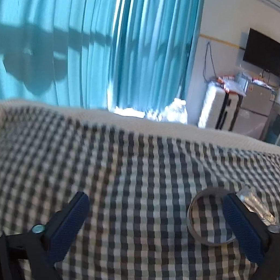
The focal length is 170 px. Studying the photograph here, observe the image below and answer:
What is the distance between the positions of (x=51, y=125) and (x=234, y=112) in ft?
5.352

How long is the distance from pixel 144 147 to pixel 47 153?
0.171 meters

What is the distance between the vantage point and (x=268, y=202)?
0.678ft

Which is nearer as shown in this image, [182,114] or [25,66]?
[25,66]

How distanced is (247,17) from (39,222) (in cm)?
229.5

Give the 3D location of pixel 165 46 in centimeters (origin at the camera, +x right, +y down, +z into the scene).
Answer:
(27.5, -109.4, 171.4)

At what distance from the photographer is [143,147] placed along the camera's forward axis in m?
0.303

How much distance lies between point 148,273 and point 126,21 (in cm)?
210.9

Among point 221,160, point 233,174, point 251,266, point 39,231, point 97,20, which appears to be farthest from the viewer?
point 97,20

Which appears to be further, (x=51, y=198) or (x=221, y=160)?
(x=221, y=160)

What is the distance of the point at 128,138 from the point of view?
30.8 cm

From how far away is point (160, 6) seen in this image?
4.794ft

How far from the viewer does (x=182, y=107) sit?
58.42 inches

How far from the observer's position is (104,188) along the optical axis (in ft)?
0.826

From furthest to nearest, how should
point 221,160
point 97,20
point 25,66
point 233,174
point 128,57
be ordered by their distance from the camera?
point 128,57
point 97,20
point 25,66
point 221,160
point 233,174

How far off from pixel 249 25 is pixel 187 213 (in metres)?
2.142

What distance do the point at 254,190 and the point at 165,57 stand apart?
187.7 centimetres

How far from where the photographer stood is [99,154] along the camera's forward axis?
0.284 meters

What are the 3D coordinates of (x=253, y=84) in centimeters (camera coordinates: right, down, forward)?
(110.3, -57.1, 131.2)

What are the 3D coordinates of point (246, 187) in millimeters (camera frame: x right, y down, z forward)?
(172, 76, 225)

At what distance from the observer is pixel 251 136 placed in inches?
62.63

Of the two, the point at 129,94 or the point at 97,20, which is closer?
the point at 97,20

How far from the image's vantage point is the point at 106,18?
4.404 ft
